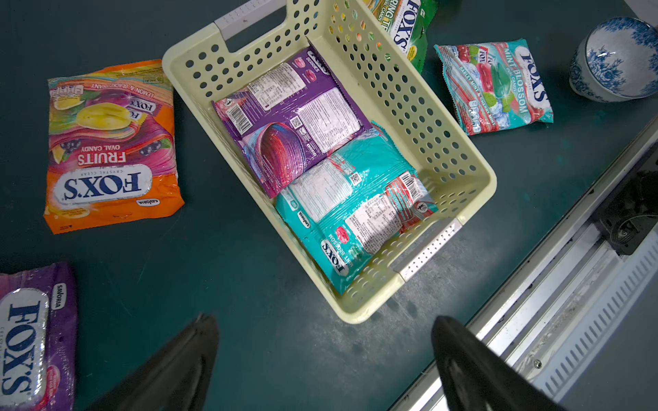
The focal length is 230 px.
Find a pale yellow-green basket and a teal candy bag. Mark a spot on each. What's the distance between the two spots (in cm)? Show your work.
Pale yellow-green basket: at (206, 72), depth ≈ 24.9 cm
Teal candy bag: at (357, 200), depth ≈ 26.6 cm
Offset in the image plane ≈ 21.0 cm
Depth offset = 26.6 - 24.9 = 1.7 cm
Total distance = sqrt(offset in the image plane^2 + depth offset^2) = sqrt(21.0^2 + 1.7^2) = 21.1 cm
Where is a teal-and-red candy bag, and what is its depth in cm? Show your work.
Pixel: (492, 77)
Opposite edges: (488, 43), (501, 129)
Span in pixels = sqrt((501 - 488)^2 + (129 - 43)^2) = 87 px
Real span ≈ 12.4 cm
Depth = focal length * real span / span in pixels = 230 * 12.4 / 87 = 32.8 cm
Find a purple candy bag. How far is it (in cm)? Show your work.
Pixel: (293, 116)
Opposite edges: (242, 150), (343, 87)
Span in pixels = sqrt((343 - 242)^2 + (150 - 87)^2) = 119 px
Real span ≈ 14.5 cm
Depth = focal length * real span / span in pixels = 230 * 14.5 / 119 = 28.0 cm
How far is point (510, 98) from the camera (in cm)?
33.0
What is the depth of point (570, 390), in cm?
29.7
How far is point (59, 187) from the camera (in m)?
0.242
